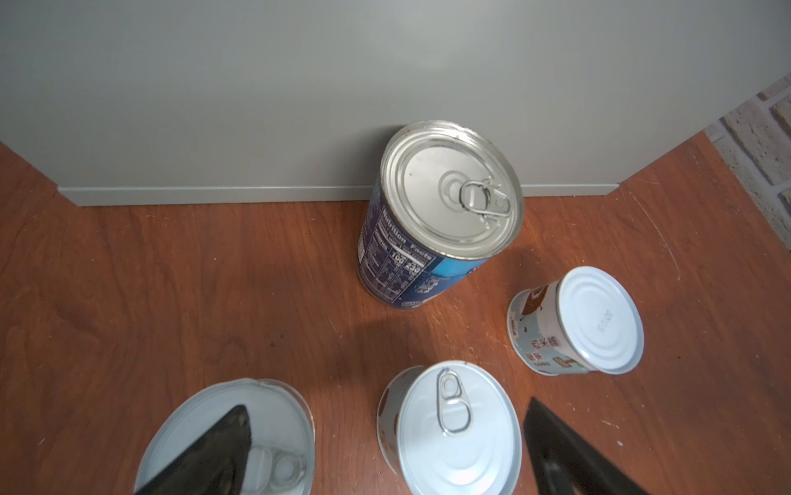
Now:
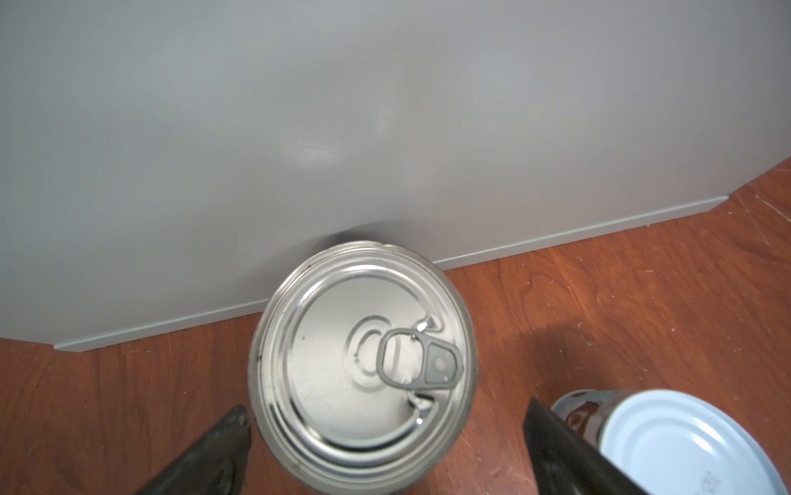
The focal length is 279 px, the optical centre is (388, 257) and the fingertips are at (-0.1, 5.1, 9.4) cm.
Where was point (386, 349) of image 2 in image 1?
[465, 191]
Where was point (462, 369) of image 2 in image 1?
[513, 208]
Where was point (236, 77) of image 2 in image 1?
out of view
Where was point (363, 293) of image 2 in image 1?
[449, 156]
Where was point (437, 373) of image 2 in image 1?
[498, 208]
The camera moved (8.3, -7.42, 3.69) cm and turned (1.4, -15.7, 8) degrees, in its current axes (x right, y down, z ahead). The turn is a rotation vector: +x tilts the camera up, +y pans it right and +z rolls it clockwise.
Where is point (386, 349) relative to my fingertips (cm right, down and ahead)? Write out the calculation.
Match in image 1: (465, 191)
Lens distortion: small
Corrected for the turn = (465, 191) rotated by (-1.4, 15.7, -8) degrees = (544, 174)
Disparity in y = 174 - 349 = -175 px
Pixels from centre = 174 - 257 = -83 px
Depth = (focal length * move down - pixels from centre * move ahead) / disparity = (279 * (-7.42) - (-83) * 3.69) / (-175) = (-2070.18 - (-306.27)) / (-175) = -1763.91 / (-175) = 10.1 cm
Right of the camera ≈ -0.1 cm
Down from the camera ≈ 3.1 cm
Offset = (right, down, depth) - fingertips = (-0.1, 3.1, 10.1) - (-0.1, 5.1, 9.4) = (0.0, -2.0, 0.7) cm
Between the fingers? no
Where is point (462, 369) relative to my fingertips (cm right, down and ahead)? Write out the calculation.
Match in image 1: (513, 208)
Lens distortion: small
Corrected for the turn = (513, 208) rotated by (-1.4, 15.7, -8) degrees = (610, 181)
Disparity in y = 181 - 369 = -188 px
Pixels from centre = 181 - 257 = -76 px
Depth = (focal length * move down - pixels from centre * move ahead) / disparity = (279 * (-7.42) - (-76) * 3.69) / (-188) = (-2070.18 - (-280.44)) / (-188) = -1789.74 / (-188) = 9.5 cm
Right of the camera ≈ 2.5 cm
Down from the camera ≈ 3.6 cm
Offset = (right, down, depth) - fingertips = (2.5, 3.6, 9.5) - (-0.1, 5.1, 9.4) = (2.6, -1.5, 0.1) cm
Between the fingers? maybe
